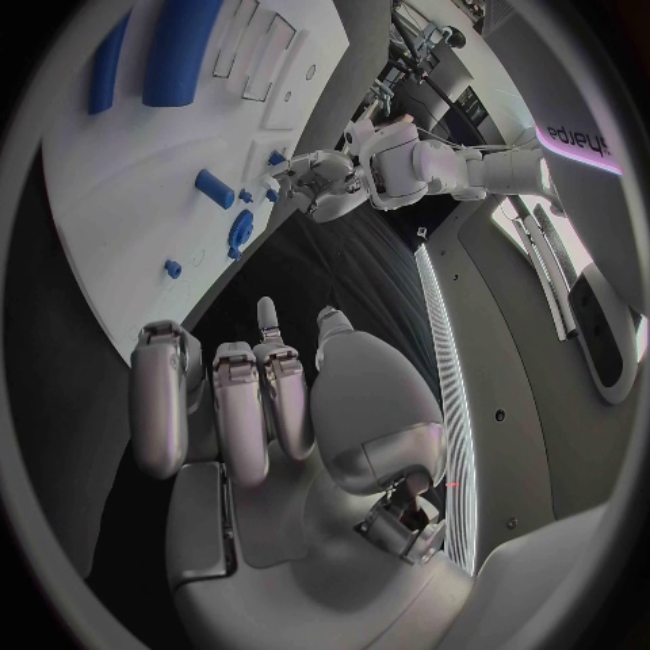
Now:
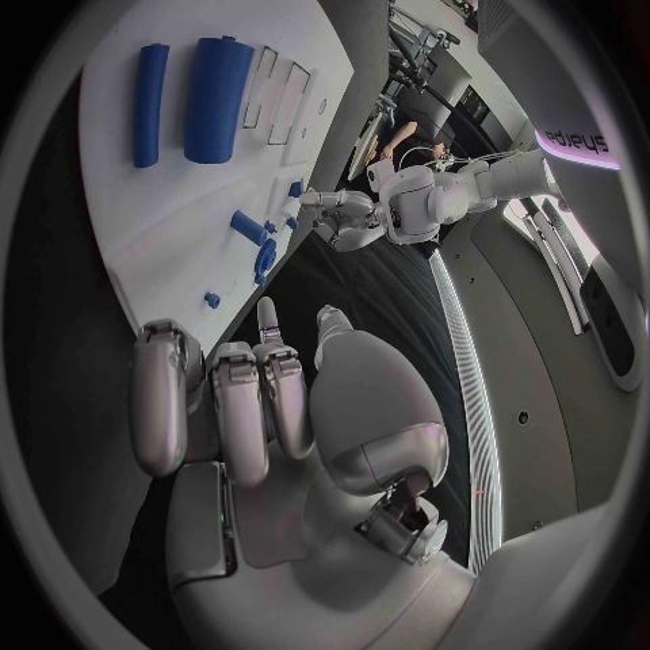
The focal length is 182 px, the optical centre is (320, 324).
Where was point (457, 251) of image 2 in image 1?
[443, 247]
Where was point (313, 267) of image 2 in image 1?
[296, 249]
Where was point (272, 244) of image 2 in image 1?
[248, 216]
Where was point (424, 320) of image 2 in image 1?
[406, 311]
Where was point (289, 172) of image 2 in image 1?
[269, 138]
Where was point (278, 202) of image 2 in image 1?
[255, 169]
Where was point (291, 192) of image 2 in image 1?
[271, 161]
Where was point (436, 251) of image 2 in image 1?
[423, 245]
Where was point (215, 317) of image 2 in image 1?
[182, 290]
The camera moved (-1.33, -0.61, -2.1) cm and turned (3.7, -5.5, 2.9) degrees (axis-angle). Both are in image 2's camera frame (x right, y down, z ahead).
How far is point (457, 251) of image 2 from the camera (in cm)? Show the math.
In image 1: (443, 247)
Lens distortion: too large to triangulate
Estimated depth: about 203.2 cm
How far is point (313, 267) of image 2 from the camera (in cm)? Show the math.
In image 1: (296, 249)
Lens distortion: too large to triangulate
Estimated depth: about 102.4 cm
